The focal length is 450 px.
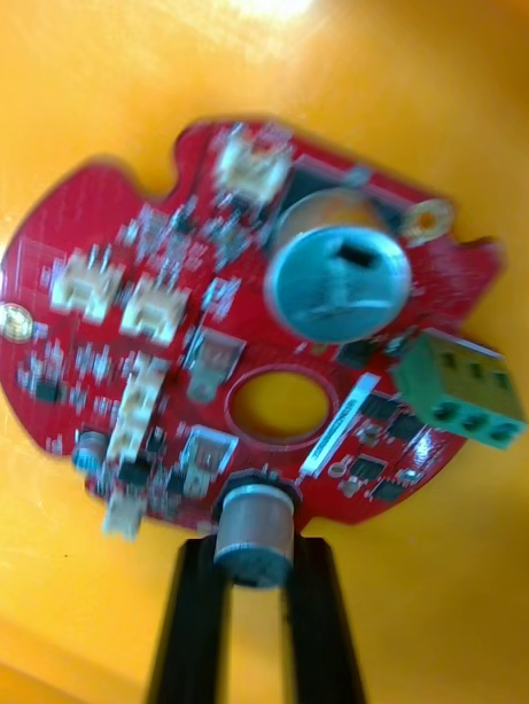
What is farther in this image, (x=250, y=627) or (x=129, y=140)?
(x=250, y=627)

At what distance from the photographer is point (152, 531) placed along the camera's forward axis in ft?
0.396

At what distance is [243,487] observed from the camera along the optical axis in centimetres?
10.0

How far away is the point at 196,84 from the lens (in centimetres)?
6.7

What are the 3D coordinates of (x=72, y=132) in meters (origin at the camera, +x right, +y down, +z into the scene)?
(-0.032, -0.037, 0.073)

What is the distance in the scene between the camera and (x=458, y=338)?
0.081 m

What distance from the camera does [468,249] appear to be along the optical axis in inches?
2.85

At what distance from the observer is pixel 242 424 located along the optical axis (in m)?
0.094

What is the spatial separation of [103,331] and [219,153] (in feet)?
0.126

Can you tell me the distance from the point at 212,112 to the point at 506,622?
140mm

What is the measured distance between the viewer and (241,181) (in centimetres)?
6.8

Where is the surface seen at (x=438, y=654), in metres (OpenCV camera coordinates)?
(0.050, 0.087, 0.132)

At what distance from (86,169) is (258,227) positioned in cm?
2.9

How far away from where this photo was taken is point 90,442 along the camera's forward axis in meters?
0.097

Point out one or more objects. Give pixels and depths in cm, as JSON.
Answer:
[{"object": "round red circuit board", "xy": [223, 328], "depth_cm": 8.1}]

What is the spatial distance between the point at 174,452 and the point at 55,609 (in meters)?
0.098

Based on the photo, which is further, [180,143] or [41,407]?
[41,407]

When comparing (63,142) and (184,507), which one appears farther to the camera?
(184,507)
